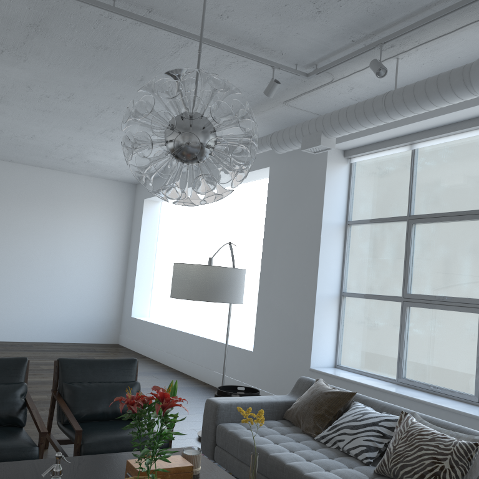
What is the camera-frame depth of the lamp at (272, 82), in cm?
444.9
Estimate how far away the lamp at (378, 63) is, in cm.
388.2
